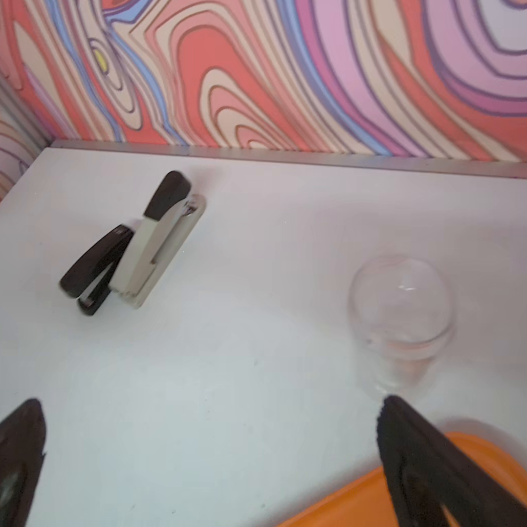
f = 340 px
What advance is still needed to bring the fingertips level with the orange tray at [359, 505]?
66 millimeters

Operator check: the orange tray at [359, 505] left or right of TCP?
right

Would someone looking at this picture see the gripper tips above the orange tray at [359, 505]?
yes

